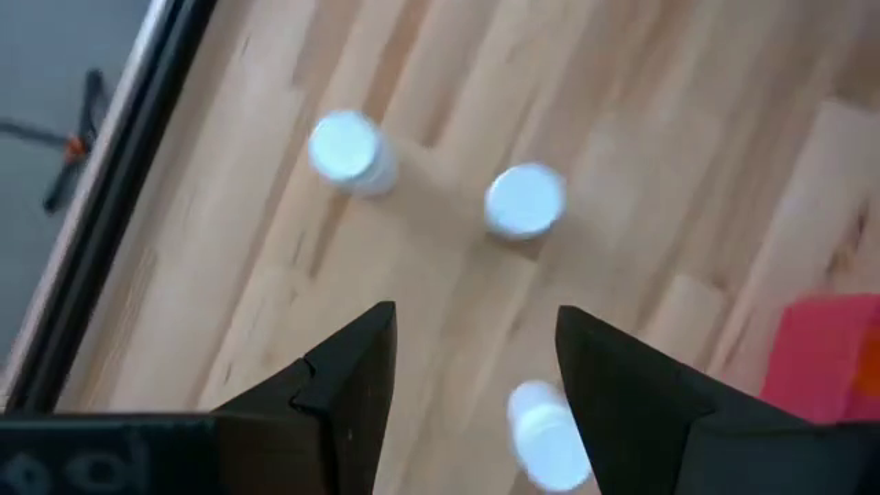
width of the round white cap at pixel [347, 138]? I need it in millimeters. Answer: ~39 mm
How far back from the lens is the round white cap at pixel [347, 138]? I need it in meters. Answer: ~0.239 m
